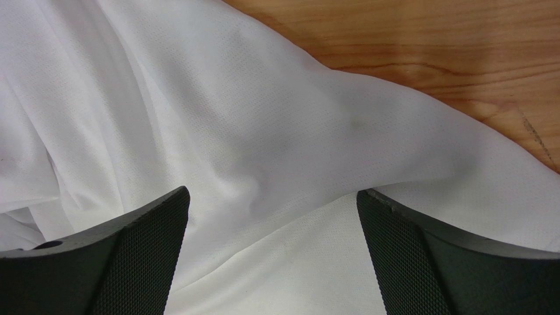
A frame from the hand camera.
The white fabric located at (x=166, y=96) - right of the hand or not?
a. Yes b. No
b.
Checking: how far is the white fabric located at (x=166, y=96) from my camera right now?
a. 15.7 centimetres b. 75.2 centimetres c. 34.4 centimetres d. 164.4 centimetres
a.
